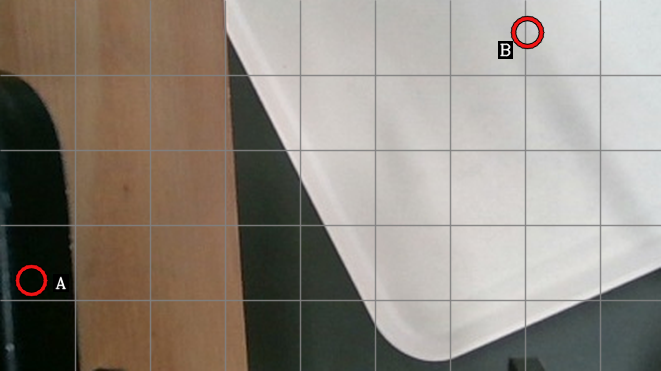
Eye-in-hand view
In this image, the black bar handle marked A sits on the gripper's left.
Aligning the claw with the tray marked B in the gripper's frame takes 9.5cm to the right and 8.9cm up.
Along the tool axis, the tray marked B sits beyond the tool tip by 17.7cm.
